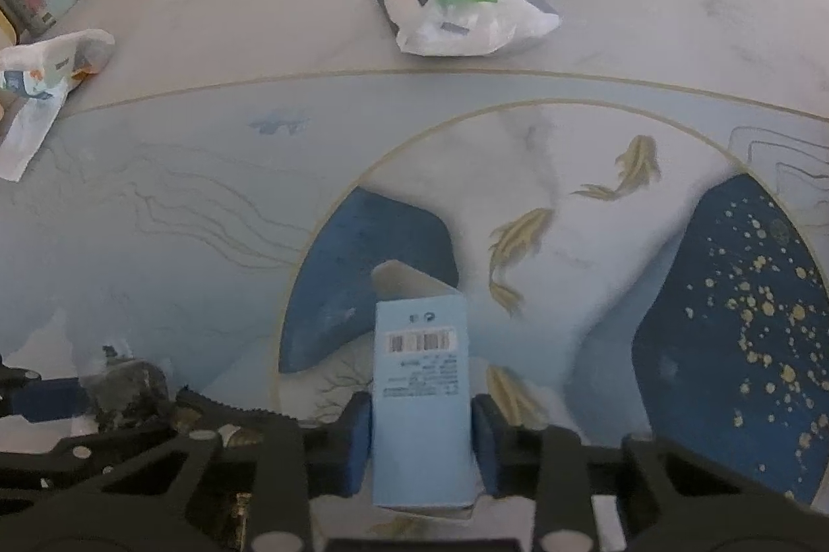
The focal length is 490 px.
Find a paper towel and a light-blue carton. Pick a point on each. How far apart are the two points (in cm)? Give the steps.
Paper towel: pixel (47, 77), depth ≈ 29.2 cm
Light-blue carton: pixel (419, 400), depth ≈ 13.5 cm
Offset across the image ≈ 37.7 cm
Depth offset = 29.2 - 13.5 = 15.7 cm
Straight-line distance = sqrt(offset across the image^2 + depth offset^2) = sqrt(37.7^2 + 15.7^2) = 40.8 cm
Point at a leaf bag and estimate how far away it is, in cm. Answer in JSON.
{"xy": [129, 390], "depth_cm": 16.9}
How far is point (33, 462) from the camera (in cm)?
11.3
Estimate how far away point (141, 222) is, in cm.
25.1
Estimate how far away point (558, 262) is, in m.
0.197
